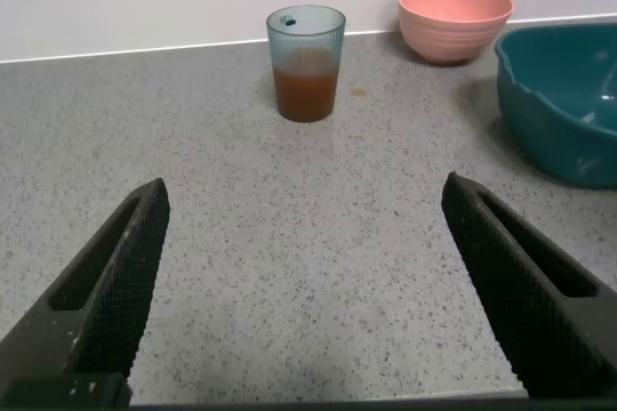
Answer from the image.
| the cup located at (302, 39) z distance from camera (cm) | 36 |
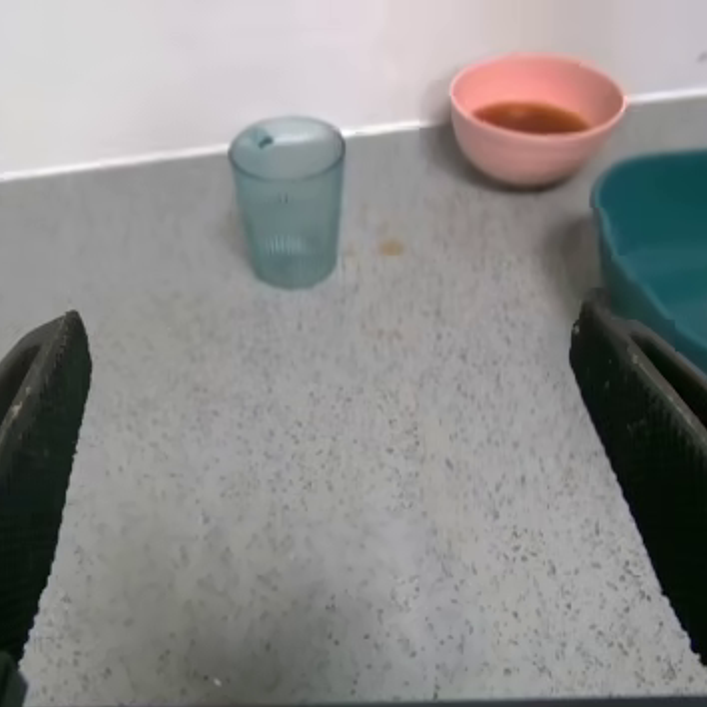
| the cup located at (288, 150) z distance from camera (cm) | 50 |
